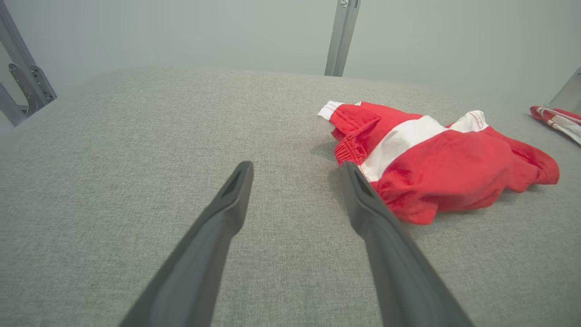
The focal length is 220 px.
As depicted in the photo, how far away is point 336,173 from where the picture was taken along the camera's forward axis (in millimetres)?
238

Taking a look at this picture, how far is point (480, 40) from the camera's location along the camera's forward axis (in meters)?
0.72

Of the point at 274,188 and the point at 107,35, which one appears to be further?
the point at 107,35

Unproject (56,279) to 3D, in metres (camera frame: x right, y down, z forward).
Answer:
(-0.168, 0.089, 0.148)

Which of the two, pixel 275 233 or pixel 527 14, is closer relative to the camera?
pixel 275 233

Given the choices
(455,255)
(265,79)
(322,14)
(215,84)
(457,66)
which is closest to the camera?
(455,255)

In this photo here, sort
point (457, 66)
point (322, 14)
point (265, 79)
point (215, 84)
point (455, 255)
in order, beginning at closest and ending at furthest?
point (455, 255) < point (215, 84) < point (265, 79) < point (322, 14) < point (457, 66)

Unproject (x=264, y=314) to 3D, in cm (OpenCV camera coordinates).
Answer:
(-1.7, 11.1, 15.2)

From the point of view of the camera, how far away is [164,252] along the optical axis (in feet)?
0.56

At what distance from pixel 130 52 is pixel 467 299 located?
94.7 centimetres

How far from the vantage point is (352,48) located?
73.3 centimetres

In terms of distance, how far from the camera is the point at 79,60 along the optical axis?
693 millimetres

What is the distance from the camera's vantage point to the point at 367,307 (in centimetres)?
16.1

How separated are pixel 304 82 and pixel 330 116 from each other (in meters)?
0.21

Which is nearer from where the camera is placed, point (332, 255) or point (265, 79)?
point (332, 255)

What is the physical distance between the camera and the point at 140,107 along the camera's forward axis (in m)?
0.30

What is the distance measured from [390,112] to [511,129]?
29.9cm

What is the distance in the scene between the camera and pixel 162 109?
299mm

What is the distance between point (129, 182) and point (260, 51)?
628 millimetres

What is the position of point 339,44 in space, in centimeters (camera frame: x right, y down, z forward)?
(16.2, -36.6, 71.6)

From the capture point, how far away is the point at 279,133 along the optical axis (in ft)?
0.91

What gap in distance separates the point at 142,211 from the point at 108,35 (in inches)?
30.01

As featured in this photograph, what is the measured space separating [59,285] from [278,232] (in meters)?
0.16
